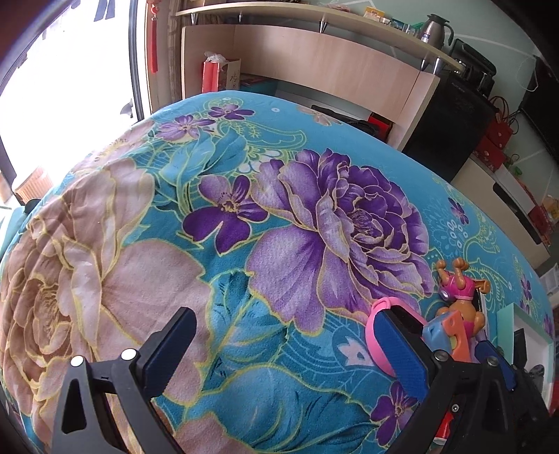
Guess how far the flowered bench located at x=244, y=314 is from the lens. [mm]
about 127 mm
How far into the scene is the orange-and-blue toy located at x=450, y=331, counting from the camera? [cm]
about 10.4 cm
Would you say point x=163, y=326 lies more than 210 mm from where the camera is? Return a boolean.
false
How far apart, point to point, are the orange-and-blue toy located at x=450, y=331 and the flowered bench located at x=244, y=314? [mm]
about 141 mm
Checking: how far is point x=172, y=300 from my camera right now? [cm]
about 12.1 cm
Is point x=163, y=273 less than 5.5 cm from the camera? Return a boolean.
false
